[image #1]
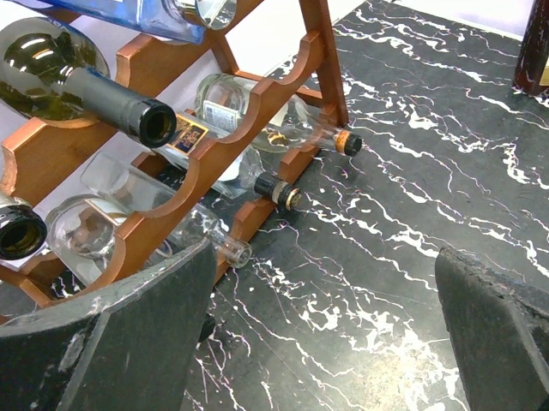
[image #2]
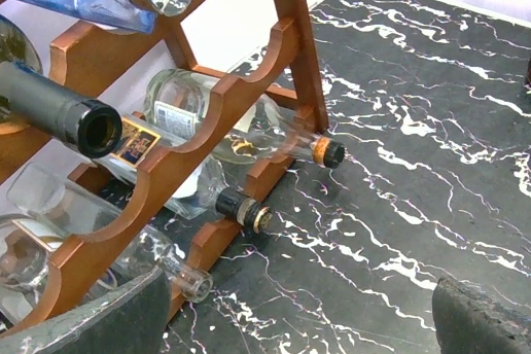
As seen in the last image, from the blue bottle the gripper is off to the right.
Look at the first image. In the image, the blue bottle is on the left.
